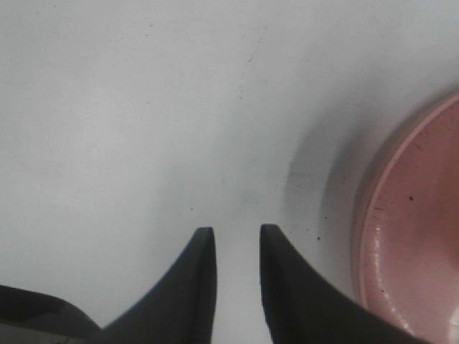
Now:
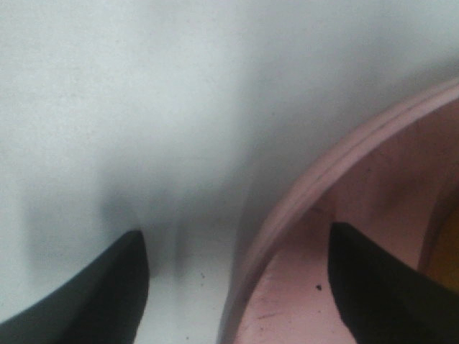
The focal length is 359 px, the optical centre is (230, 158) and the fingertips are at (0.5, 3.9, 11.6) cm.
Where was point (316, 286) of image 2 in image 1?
[409, 197]
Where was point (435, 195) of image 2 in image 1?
out of view
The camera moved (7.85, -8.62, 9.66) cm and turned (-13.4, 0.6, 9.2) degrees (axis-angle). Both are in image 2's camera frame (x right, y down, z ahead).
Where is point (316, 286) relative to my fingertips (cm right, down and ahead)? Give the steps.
Same point in image 1: (409, 197)
Lens distortion: small
Corrected for the turn = (409, 197) rotated by (13.4, -0.6, -9.2) degrees = (404, 84)
Parallax in y = 84 - 286 = -202 px
Pixels from centre = 84 - 158 = -74 px
Depth = (focal length × move down - pixels from centre × move ahead) / parallax = (359 × (-8.62) - (-74) × 9.66) / (-202) = (-3094.58 - (-714.84)) / (-202) = -2379.74 / (-202) = 11.8 cm
Right of the camera = (x - centre x) × depth / focal length = (316 - 230) × 11.8 / 359 = 2.8 cm
Down from the camera = (y - centre y) × depth / focal length = (286 - 158) × 11.8 / 359 = 4.2 cm
From the fingertips = (right, down, depth) - fingertips = (2.8, 4.2, 11.8) - (0.5, 3.9, 11.6) = (2.3, 0.3, 0.2) cm
Between the fingers? maybe
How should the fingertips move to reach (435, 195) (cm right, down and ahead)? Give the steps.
Same point in image 1: out of view, so can't triangulate
Estimated depth ≈ 12.2 cm
Right of the camera = (x - centre x) × depth / focal length = (435 - 230) × 12.2 / 359 = 7.0 cm
Down from the camera = (y - centre y) × depth / focal length = (195 - 158) × 12.2 / 359 = 1.3 cm
From the fingertips = (right, down, depth) - fingertips = (7.0, 1.3, 12.2) - (0.5, 3.9, 11.6) = (6.5, -2.6, 0.6) cm
Between the fingers? no
